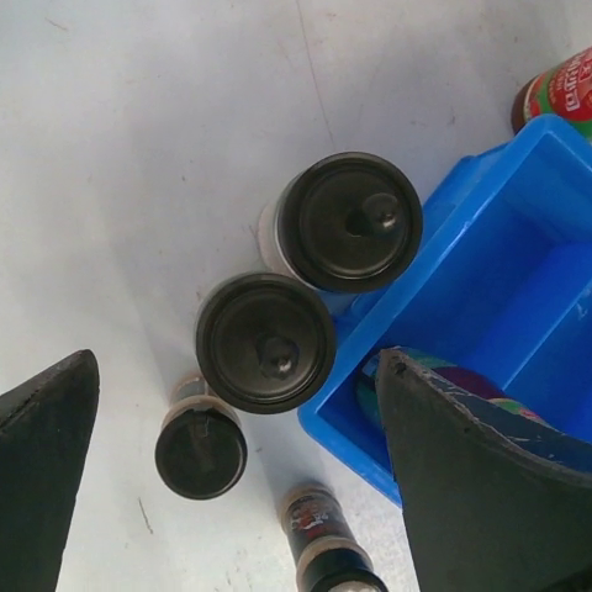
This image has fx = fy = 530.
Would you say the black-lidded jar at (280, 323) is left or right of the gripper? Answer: Right
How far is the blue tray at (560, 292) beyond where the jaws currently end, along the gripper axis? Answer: Around 11.3 centimetres
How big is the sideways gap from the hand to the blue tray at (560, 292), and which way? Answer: 18.6 centimetres right
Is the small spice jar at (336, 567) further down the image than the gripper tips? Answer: Yes
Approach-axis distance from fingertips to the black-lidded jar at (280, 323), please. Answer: Around 5.5 centimetres
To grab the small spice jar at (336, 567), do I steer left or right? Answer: Right
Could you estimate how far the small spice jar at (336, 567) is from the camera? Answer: Around 25.2 centimetres
